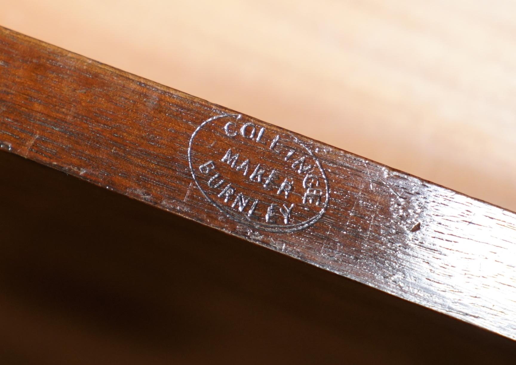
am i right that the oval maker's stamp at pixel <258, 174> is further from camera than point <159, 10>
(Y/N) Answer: N.
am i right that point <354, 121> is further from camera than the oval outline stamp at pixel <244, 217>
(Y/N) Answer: Y.
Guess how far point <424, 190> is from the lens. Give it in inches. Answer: Approximately 3.3 in.
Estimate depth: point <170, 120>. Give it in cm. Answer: Approximately 8.6 cm.
